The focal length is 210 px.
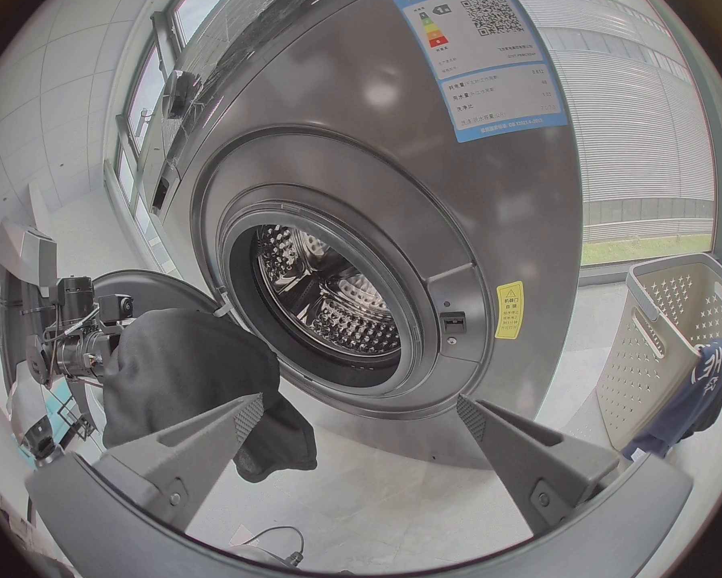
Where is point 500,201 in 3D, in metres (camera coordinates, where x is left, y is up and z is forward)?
(-0.082, 0.051, 0.104)

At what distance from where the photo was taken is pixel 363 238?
167mm

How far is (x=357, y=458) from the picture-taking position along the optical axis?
47.5 centimetres

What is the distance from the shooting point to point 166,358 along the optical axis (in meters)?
0.136

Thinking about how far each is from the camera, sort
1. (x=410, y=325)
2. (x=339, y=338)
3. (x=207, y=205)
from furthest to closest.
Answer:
(x=339, y=338) → (x=207, y=205) → (x=410, y=325)

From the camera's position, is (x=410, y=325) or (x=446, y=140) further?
(x=410, y=325)

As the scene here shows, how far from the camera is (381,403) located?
320 millimetres

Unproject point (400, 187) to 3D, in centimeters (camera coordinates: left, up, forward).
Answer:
(-2.6, 6.7, 12.8)

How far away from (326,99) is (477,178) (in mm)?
108

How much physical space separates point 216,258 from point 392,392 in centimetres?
33.9

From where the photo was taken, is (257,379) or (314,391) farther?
(314,391)

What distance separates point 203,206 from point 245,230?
3.58 inches

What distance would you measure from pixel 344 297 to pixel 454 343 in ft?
1.454

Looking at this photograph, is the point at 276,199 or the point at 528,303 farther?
the point at 276,199

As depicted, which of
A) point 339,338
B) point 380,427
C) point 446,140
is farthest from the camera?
point 339,338

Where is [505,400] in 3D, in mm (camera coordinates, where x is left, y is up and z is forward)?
(-162, -124, 189)

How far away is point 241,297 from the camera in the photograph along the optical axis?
33.0 centimetres

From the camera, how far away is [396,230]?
15.1cm

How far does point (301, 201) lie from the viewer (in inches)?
6.77

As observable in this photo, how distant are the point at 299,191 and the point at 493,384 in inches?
10.39

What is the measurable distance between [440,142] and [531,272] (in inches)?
3.95

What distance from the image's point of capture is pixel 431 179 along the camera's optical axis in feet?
0.379

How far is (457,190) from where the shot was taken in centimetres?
11.3
